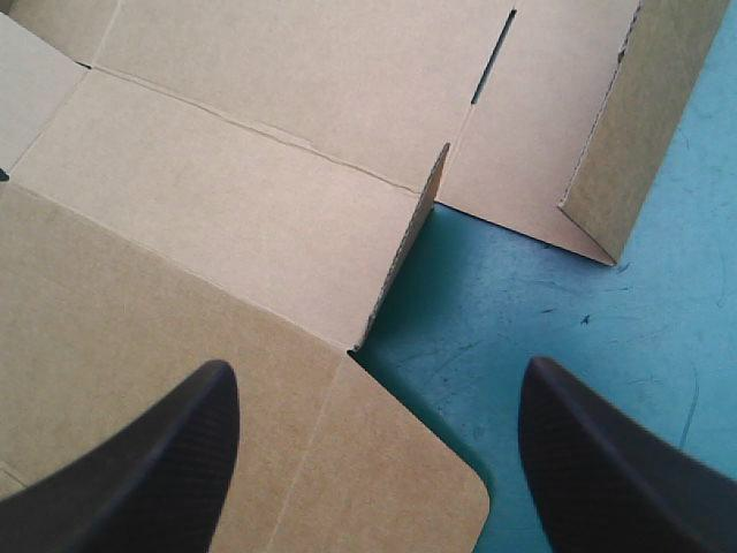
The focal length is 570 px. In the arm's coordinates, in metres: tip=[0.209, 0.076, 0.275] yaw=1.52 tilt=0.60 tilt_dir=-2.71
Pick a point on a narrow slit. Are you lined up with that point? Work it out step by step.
Narrow slit: at (481, 81)
Going straight down, the gripper lands at: (478, 367)
Error right in the picture ≈ 0.004 m
Error up in the picture ≈ 0.165 m
Picture right, in the arm's axes = (cos(yaw), sin(yaw)) = (cos(1.52), sin(1.52)) = (0.051, 0.999)
Picture up, in the arm's axes = (-sin(yaw), cos(yaw)) = (-0.999, 0.051)
Move = error right · picture right + error up · picture up = 0.004 · (0.051, 0.999) + 0.165 · (-0.999, 0.051) = (-0.165, 0.012) m
New position = tip + move = (0.209, 0.076) + (-0.165, 0.012) = (0.044, 0.088) m
Distance to move = √((-0.165)² + 0.012²) = 0.165 m
Lined up (within 0.02 m)? 0.165 ≥ 0.02, so no
